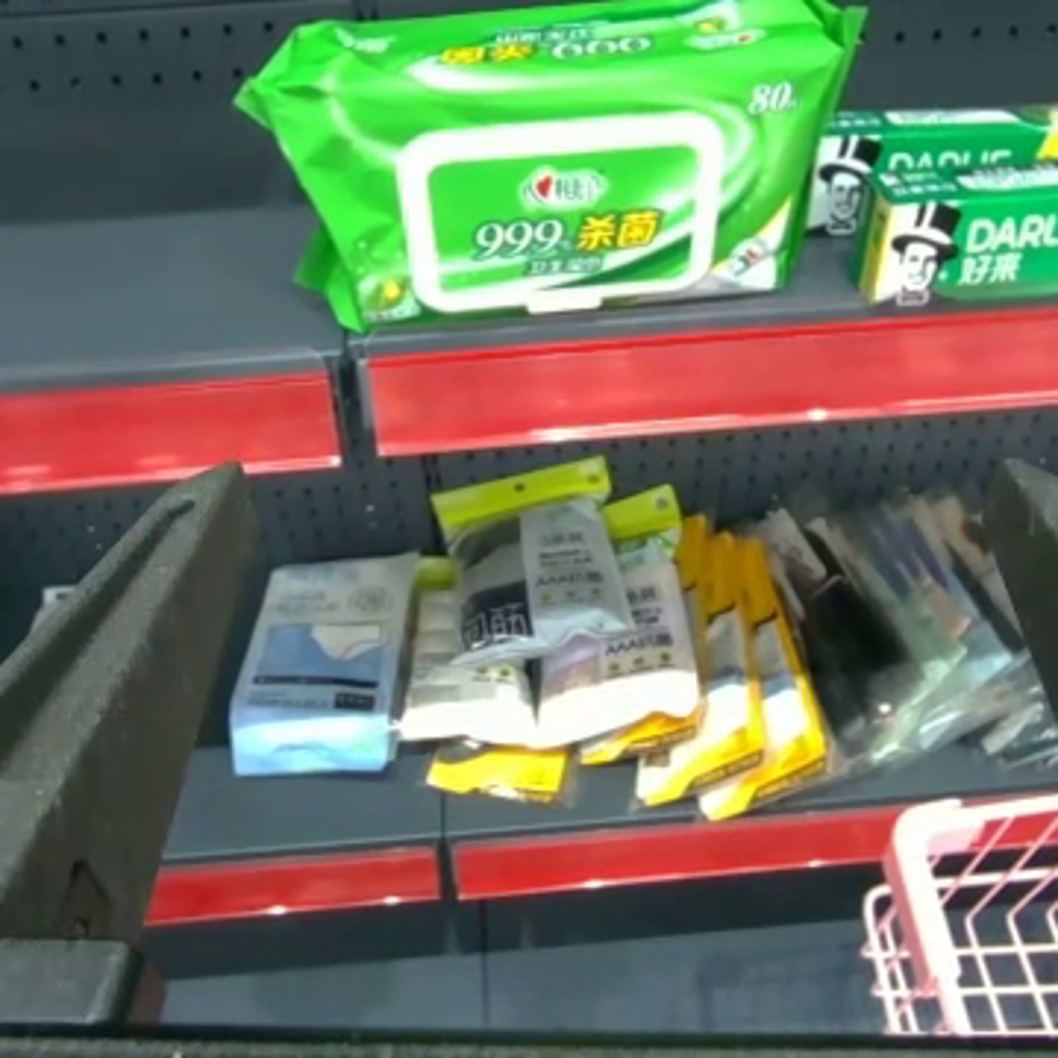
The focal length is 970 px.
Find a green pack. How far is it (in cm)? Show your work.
Position in the image: (548, 157)
Endpoints: (301, 179), (816, 140)
Apparent span = sqrt((816 - 301)^2 + (179 - 140)^2) = 516 px
Physical span ≈ 18.1 cm
Distance = focal length * physical span / apparent span = 970 * 18.1 / 516 = 34.0 cm
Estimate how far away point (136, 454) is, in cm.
38.7
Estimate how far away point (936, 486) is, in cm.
81.4
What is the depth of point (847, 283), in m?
0.389
